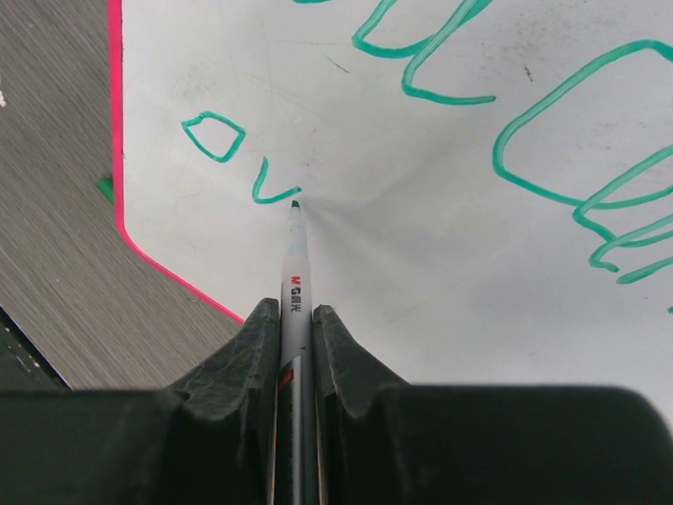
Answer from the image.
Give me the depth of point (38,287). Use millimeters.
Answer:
Along the camera's viewing axis, point (38,287) is 310 mm out.
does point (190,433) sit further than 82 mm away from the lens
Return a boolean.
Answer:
False
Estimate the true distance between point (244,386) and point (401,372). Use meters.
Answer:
The actual distance between point (244,386) and point (401,372) is close to 0.183 m.
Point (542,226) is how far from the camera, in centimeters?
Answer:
Measured from the camera, point (542,226) is 15.1 cm away.
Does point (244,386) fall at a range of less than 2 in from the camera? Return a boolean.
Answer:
False
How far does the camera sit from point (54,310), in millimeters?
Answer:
In this image, the depth of point (54,310) is roughly 312 mm.
